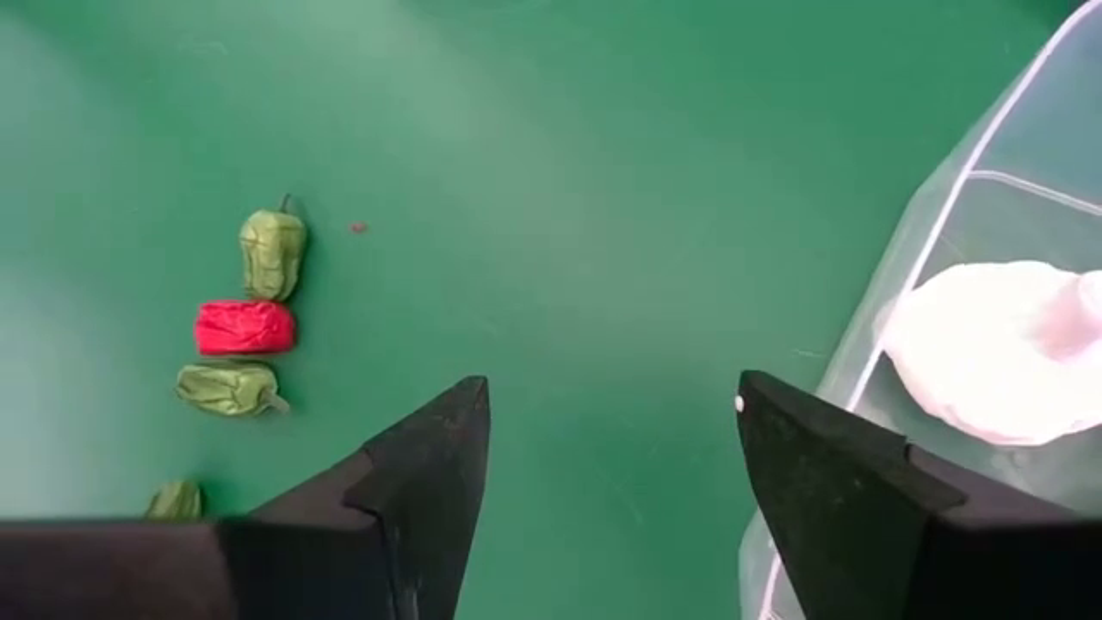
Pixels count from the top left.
Hey, how wide's the tiny red pepper at [238, 326]?
0.8 inches
what length is the green pepper at [272, 231]
(A) 1.4 inches (B) 0.8 inches (C) 0.5 inches (D) 0.3 inches
(A) 1.4 inches
Using depth, how far is the green pepper at [272, 231] from the tiny red pepper at [238, 326]?
(A) 1.6 inches (B) 2.3 inches
(A) 1.6 inches
I want to know how far the green pepper at [272, 231] is from the camera.
(A) 4.0 inches (B) 5.9 inches (C) 8.8 inches
(C) 8.8 inches
